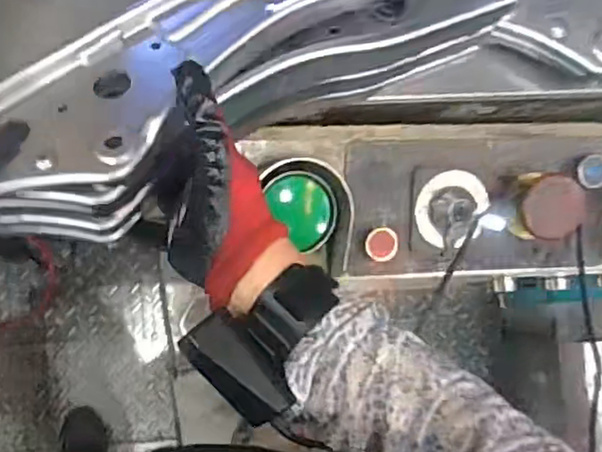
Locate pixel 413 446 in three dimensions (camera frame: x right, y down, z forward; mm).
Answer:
(57, 116, 336)

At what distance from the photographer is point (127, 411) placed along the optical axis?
4.096ft

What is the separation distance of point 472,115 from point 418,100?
7.0cm

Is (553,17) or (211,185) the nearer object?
(211,185)

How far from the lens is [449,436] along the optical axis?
0.335 metres

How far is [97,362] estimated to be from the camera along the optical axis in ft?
4.094

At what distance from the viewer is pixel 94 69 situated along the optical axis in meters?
0.439

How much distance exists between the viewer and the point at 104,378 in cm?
124.9

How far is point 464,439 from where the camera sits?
1.094 ft

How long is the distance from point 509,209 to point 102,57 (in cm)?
38.5

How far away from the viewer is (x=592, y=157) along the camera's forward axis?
25.87 inches

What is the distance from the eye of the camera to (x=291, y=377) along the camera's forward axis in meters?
0.359

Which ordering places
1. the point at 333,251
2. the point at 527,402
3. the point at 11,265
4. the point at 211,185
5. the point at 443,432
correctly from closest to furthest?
1. the point at 443,432
2. the point at 211,185
3. the point at 333,251
4. the point at 11,265
5. the point at 527,402

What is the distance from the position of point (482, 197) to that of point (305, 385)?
322 mm

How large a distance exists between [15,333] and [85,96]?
932 millimetres

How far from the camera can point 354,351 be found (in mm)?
359

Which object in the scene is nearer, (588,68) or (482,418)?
(482,418)

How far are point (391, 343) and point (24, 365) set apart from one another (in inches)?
41.75

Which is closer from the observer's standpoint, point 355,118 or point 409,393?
point 409,393

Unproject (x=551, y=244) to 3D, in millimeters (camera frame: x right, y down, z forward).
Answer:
(226, 22, 652)

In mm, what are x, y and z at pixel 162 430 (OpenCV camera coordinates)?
(-287, 430, 1257)

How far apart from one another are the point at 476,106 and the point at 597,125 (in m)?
0.113

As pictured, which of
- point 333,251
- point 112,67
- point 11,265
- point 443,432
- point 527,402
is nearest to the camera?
point 443,432
